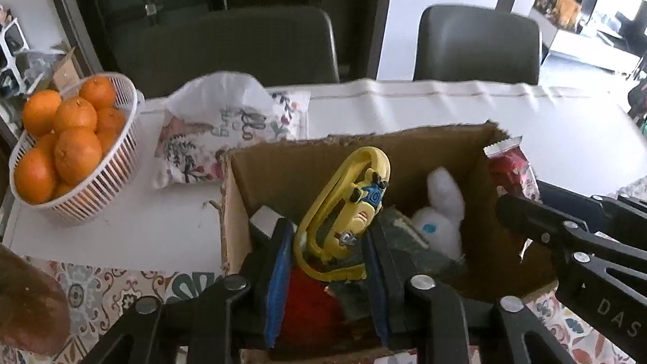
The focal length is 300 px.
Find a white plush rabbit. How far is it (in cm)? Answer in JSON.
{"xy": [440, 215], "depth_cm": 24.9}
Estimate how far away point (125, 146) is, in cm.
32.7
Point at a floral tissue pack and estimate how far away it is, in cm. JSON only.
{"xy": [229, 127], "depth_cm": 33.8}
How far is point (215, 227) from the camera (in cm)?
32.4
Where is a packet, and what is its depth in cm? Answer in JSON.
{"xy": [513, 169], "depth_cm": 13.7}
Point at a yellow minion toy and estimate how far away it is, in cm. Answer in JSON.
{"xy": [348, 210], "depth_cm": 10.6}
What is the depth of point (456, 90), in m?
0.503
